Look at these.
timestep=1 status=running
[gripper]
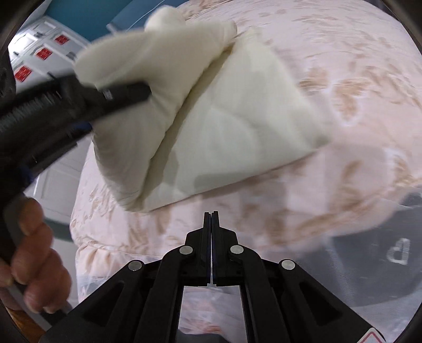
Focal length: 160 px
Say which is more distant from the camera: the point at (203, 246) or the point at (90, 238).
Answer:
point at (90, 238)
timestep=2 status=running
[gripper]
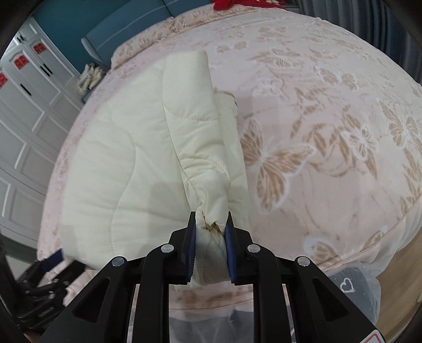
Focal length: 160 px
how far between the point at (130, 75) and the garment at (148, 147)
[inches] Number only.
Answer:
32.3
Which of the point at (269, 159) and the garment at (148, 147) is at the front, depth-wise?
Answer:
garment at (148, 147)
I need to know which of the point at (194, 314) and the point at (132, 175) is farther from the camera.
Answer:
point at (194, 314)
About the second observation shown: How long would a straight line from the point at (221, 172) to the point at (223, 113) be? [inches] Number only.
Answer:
3.3
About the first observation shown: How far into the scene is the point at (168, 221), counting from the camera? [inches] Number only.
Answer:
8.9
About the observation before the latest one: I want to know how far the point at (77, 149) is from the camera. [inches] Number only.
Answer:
42.2
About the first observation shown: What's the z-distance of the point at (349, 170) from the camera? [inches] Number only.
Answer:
4.7
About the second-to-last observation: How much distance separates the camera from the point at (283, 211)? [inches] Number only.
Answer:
6.0
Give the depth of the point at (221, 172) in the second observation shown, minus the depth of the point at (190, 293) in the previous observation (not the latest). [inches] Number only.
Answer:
-2.4
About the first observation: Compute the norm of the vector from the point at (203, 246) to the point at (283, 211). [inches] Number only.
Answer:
4.1
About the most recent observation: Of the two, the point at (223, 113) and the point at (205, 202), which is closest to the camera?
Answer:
point at (205, 202)
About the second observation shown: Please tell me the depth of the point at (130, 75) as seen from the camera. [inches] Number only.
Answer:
25.9
